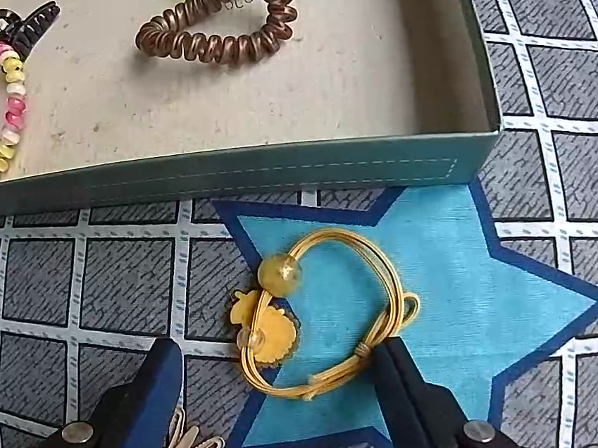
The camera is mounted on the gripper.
Prompt: Which side of centre, right or left, is the only one the blue star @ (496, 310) is absent from?
A: left B: right
Response: A

Prompt: Is the blue star the wrong answer to 'which is more to the left in this image, the blue star or the bead @ (277, 271)?'
A: no B: yes
Response: B

